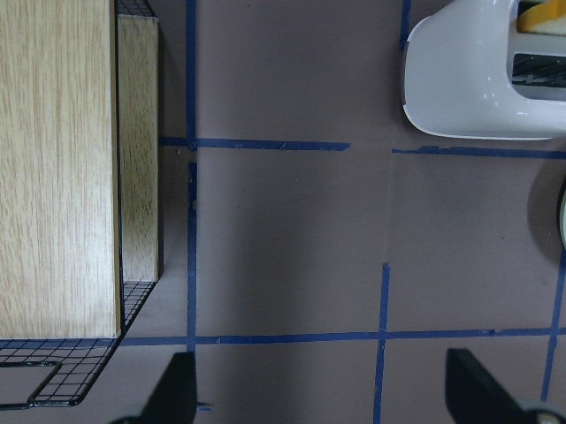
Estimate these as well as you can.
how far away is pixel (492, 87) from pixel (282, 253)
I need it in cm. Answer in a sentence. The distance separating pixel (282, 253) and pixel (492, 87) is roughly 28.3 centimeters.
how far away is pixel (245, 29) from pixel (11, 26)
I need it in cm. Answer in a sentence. The distance separating pixel (11, 26) and pixel (245, 29) is roughly 23.5 centimeters.
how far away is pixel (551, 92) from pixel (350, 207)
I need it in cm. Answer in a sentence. The distance separating pixel (350, 207) and pixel (551, 92) is roughly 23.4 centimeters.
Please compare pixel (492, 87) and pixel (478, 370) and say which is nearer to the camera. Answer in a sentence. Of pixel (492, 87) and pixel (478, 370), the shallower in depth is pixel (478, 370).
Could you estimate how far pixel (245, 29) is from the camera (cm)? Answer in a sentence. The z-distance from the camera to pixel (245, 29) is 45.4 centimeters.
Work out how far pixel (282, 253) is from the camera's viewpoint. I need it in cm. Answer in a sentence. Pixel (282, 253) appears at a camera distance of 49.8 centimeters.
